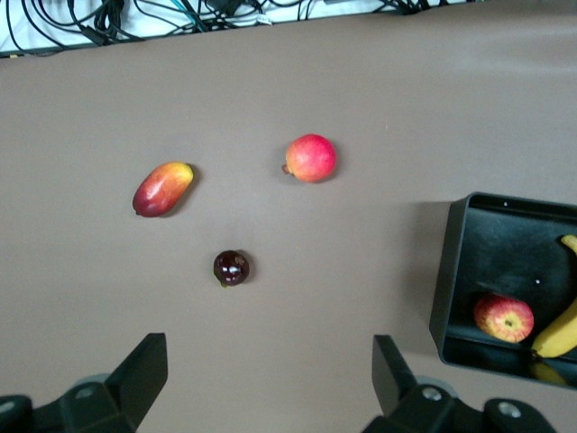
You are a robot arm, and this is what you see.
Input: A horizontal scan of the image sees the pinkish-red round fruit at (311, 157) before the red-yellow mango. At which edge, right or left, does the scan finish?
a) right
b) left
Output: b
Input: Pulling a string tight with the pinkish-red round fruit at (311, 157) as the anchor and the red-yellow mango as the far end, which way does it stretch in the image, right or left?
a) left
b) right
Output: a
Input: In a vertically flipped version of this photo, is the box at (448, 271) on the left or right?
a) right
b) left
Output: a
